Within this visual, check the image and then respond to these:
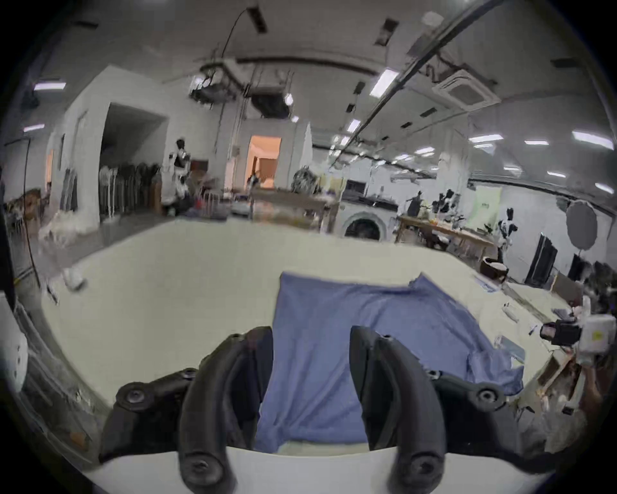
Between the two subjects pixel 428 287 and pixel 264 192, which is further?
pixel 264 192

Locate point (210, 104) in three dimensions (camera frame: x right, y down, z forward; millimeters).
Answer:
(-3374, -4898, 4410)

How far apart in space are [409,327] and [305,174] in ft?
5.639

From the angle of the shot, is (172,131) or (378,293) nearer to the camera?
(378,293)

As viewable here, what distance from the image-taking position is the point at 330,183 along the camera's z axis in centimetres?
777.1

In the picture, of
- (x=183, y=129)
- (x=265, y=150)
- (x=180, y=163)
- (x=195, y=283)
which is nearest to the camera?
(x=195, y=283)

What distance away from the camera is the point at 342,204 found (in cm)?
161.0

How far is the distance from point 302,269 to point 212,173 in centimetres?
625.1

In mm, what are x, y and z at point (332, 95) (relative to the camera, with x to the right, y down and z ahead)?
(1056, -6818, 6295)

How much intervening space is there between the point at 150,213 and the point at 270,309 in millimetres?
4350

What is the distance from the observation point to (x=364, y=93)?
566.8 centimetres

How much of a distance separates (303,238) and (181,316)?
75.4 cm

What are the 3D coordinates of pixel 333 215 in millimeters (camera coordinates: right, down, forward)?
(237, -306, 1711)

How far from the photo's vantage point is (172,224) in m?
0.791

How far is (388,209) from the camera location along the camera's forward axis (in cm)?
161.2

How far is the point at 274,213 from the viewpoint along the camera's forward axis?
7.139 ft

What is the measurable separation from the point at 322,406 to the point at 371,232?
1.674 metres

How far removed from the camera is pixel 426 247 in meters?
4.070

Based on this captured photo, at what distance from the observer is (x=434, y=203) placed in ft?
15.364

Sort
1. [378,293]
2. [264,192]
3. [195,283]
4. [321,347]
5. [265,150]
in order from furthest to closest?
[265,150]
[264,192]
[378,293]
[195,283]
[321,347]

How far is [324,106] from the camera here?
7174 mm

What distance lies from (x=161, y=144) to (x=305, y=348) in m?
5.497

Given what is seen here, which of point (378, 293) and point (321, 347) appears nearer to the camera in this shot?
point (321, 347)
